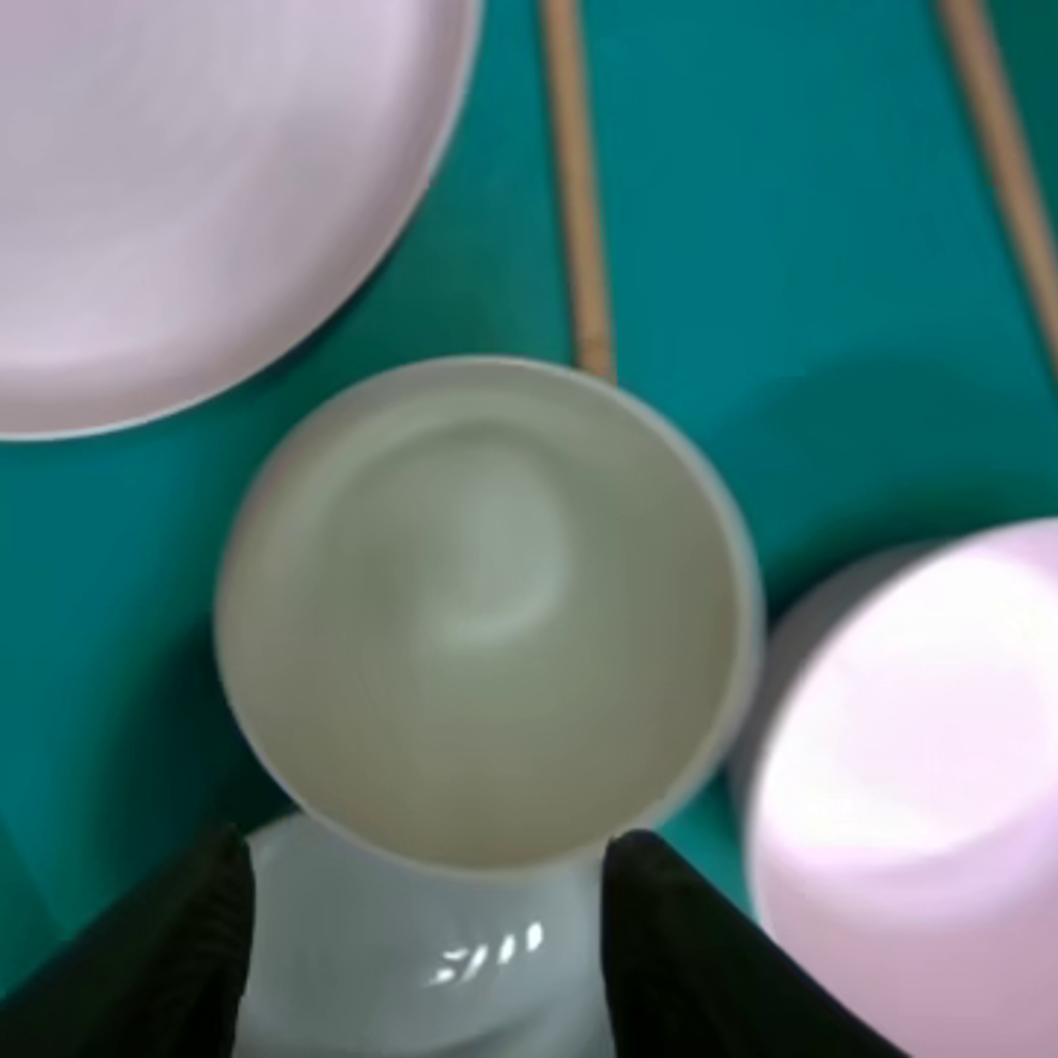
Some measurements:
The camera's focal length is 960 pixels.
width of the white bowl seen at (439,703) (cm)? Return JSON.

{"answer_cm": 8}

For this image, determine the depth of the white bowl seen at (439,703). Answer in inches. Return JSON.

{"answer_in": 6}

